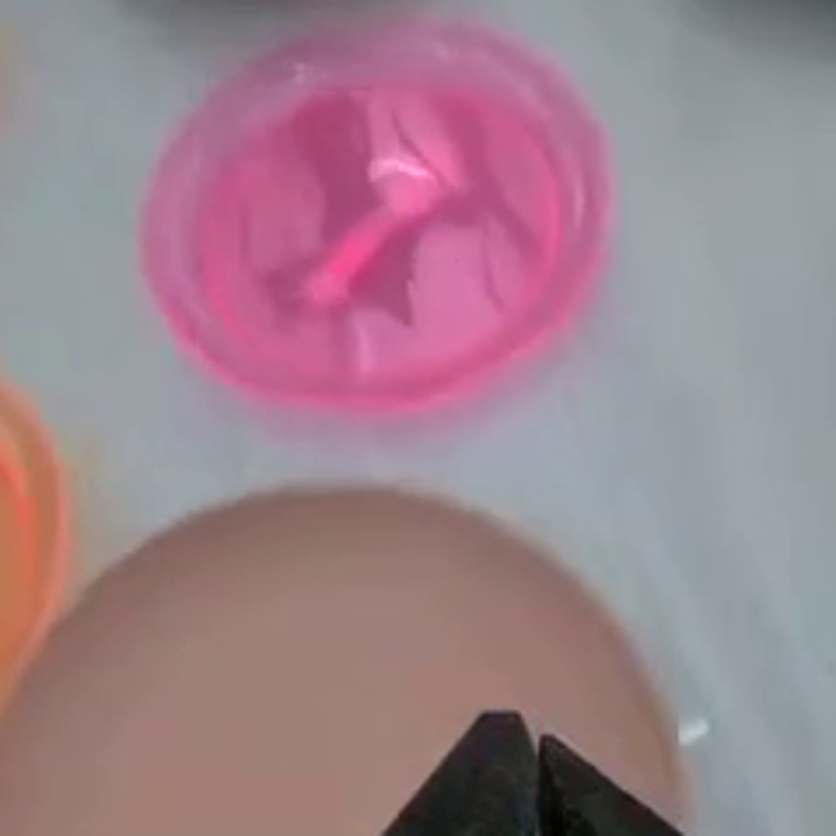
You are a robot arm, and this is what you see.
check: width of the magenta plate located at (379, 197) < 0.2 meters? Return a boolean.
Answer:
True
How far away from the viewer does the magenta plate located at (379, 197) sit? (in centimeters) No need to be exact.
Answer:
About 39 centimeters
